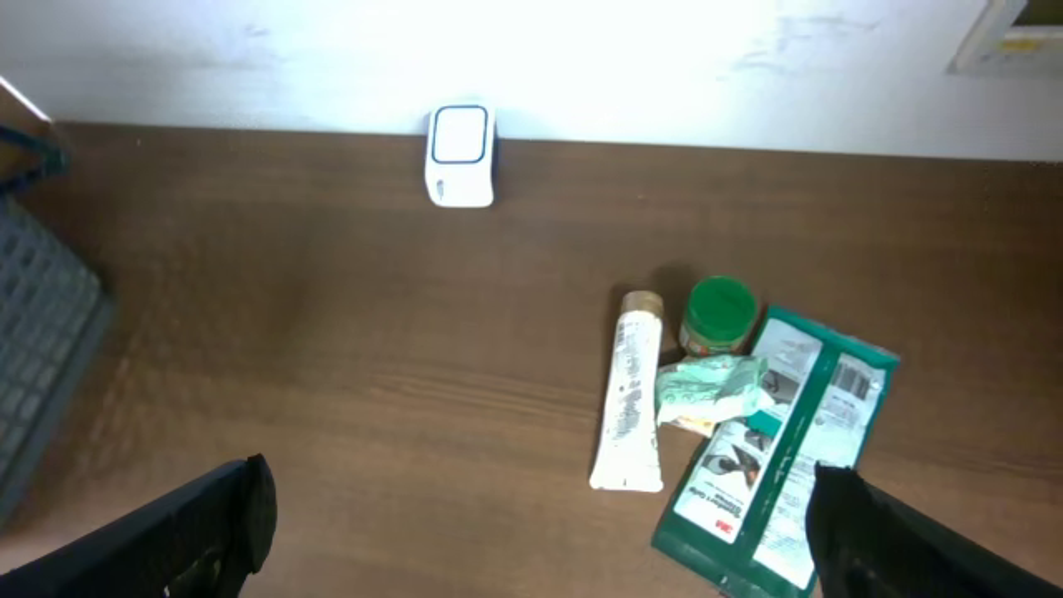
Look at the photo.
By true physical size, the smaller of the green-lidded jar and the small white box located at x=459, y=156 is the green-lidded jar.
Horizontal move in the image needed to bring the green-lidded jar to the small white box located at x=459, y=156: left.
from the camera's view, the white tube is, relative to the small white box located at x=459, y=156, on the right.
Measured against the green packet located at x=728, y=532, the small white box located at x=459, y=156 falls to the left in the image.
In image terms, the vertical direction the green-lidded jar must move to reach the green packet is down.
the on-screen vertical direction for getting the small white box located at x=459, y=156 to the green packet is down
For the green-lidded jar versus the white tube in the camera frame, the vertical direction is up.
